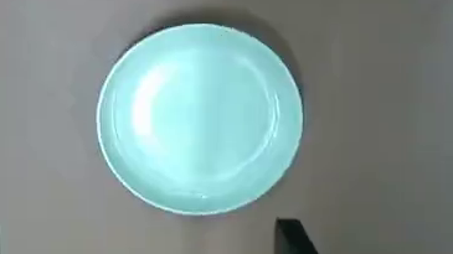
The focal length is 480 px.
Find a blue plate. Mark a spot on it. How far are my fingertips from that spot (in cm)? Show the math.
Where the fingertips would meet: pixel (139, 226), depth ~ 15.6 cm
Blue plate: pixel (200, 109), depth ~ 48.8 cm
Forward = object depth - fingertip depth = 48.8 - 15.6 = 33.2 cm
Right of the fingertips ~ 4.4 cm
Down from the fingertips ~ -1.1 cm
Total distance = sqrt(forward**2 + right**2 + down**2) = sqrt(33.2**2 + 4.4**2 + (-1.1)**2) = 33.5 cm
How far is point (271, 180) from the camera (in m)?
0.485
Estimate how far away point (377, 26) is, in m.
0.466
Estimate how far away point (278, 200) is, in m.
0.515
